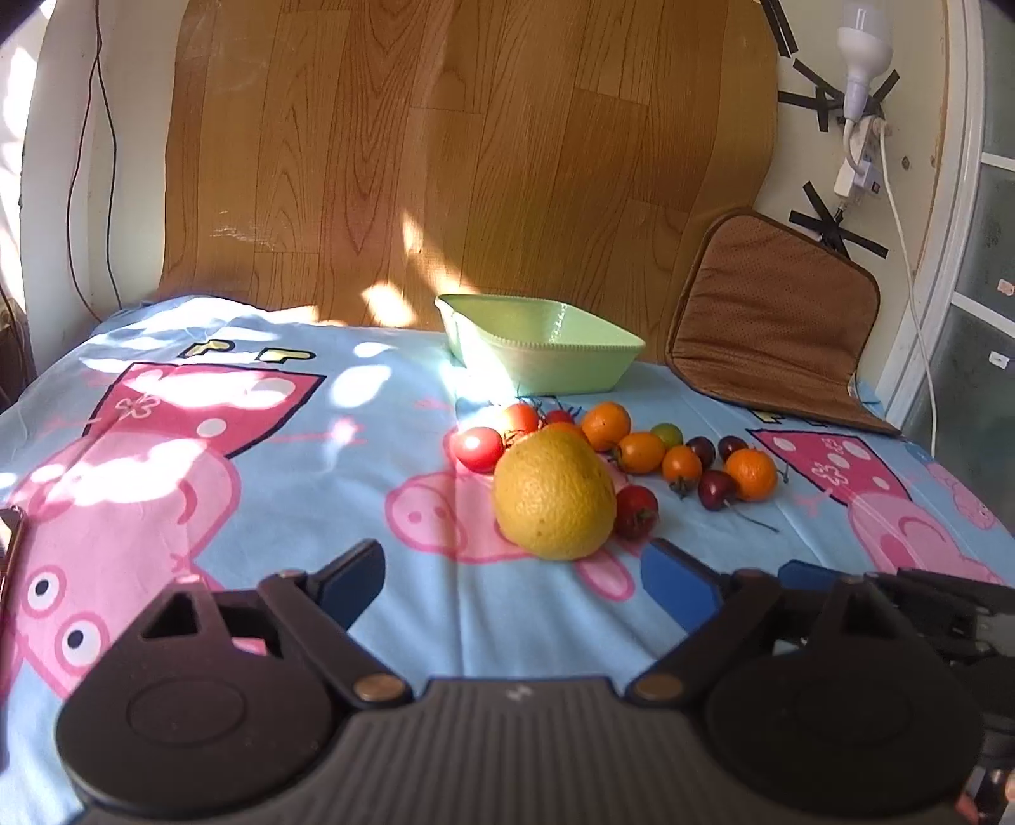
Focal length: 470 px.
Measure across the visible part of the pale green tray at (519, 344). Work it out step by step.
True size ≈ 18.3 cm
Edges: (448, 344), (641, 351)
Size in pixels = √((641 − 448)² + (351 − 344)²) = 193 px
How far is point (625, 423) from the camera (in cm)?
33.3
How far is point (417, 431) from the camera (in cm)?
32.5
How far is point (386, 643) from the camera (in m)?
0.179
